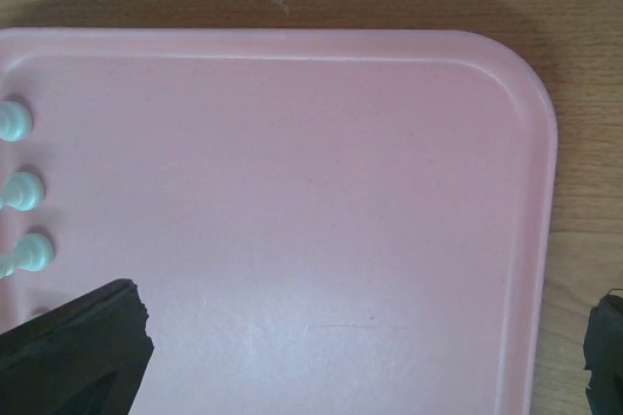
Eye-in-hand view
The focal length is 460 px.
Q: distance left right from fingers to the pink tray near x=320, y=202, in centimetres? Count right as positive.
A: -1.8
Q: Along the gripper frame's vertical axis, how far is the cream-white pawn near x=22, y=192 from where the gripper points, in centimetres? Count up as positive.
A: -2.2
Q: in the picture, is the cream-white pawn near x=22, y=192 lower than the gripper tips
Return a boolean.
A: false
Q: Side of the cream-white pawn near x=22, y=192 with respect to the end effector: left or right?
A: left
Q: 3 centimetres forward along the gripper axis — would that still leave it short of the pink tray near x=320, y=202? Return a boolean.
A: true
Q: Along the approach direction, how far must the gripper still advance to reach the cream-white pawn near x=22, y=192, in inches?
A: 3.3
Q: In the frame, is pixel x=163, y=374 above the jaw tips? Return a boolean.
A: false
